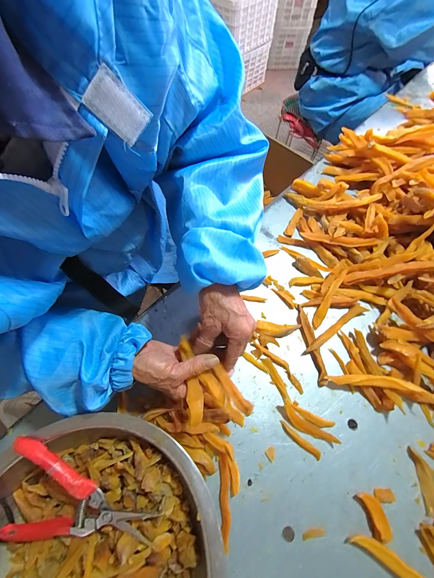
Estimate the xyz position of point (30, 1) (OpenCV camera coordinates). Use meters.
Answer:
(-0.092, -0.141, 0.119)

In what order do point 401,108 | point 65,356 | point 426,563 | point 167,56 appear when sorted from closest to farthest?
point 167,56
point 65,356
point 426,563
point 401,108

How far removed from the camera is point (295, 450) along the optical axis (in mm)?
353

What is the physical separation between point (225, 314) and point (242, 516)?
270 mm

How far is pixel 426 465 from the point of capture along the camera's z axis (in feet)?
1.13

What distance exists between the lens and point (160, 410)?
0.34 m

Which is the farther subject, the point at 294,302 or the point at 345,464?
the point at 294,302

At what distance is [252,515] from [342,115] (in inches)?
51.61

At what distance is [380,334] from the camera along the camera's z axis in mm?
412

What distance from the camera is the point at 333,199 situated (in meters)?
0.54

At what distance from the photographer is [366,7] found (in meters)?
0.75

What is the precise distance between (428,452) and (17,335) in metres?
0.58

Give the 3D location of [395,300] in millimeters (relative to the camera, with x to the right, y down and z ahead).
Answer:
(317, 20, 430)

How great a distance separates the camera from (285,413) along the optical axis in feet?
1.21

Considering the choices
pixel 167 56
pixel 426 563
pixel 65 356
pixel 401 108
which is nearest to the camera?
pixel 167 56

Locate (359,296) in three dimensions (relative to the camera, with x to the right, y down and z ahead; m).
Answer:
(0.267, 0.014, 0.454)

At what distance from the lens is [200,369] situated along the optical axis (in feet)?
1.02

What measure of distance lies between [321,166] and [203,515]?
0.71 m

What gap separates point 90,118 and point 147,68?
2.10 inches

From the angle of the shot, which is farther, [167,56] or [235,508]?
[235,508]

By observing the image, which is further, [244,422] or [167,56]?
[244,422]

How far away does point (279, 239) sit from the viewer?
1.679ft

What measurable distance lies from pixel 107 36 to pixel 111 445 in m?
0.40
